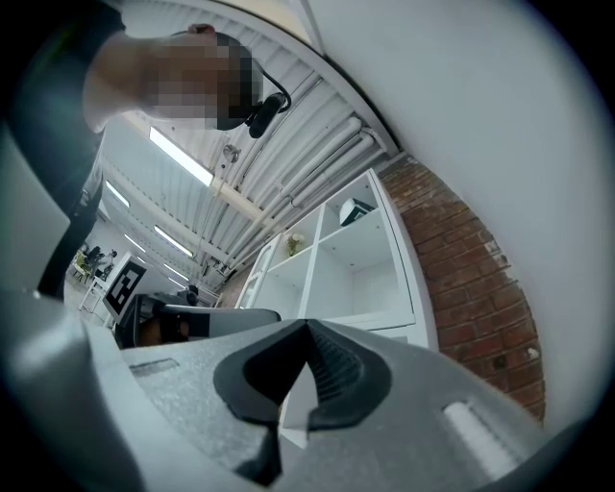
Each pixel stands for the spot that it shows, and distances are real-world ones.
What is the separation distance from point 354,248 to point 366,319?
0.325m

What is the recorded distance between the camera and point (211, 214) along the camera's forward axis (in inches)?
95.76

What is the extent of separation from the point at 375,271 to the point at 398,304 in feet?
0.565

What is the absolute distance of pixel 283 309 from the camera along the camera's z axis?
2.563 feet

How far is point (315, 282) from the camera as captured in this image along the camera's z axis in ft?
1.521

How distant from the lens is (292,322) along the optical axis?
10.0cm

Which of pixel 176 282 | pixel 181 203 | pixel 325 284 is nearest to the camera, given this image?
pixel 325 284

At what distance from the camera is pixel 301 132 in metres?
1.291

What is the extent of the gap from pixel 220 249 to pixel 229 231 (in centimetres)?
92.4

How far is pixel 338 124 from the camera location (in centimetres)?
117.8

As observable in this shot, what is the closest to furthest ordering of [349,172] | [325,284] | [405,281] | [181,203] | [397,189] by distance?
[405,281], [325,284], [397,189], [349,172], [181,203]

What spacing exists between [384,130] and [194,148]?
7.605 ft

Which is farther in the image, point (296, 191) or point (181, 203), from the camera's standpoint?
point (181, 203)

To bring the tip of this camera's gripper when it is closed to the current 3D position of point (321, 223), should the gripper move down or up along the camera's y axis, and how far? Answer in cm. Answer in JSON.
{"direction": "up", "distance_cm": 15.4}

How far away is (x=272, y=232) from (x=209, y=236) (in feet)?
6.875

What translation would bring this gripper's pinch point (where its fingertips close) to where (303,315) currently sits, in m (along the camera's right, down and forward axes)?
(-0.011, 0.143, 0.276)

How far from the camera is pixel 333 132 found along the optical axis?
1244 millimetres

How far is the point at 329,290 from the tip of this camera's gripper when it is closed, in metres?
0.407

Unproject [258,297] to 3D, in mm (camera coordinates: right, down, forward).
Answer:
(-272, 274, 719)

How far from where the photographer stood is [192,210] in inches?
95.89

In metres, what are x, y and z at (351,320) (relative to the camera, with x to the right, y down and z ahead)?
(0.087, 0.155, 0.275)

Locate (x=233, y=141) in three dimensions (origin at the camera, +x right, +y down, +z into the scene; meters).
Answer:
(-0.928, -1.268, 1.416)

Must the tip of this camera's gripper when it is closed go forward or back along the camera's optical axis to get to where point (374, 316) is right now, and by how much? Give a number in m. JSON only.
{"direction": "forward", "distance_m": 0.138}

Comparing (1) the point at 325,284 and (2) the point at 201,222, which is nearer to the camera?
(1) the point at 325,284

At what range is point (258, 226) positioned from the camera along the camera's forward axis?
6.433 feet

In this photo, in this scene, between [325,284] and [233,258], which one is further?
[233,258]

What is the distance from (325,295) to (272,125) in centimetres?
172.0
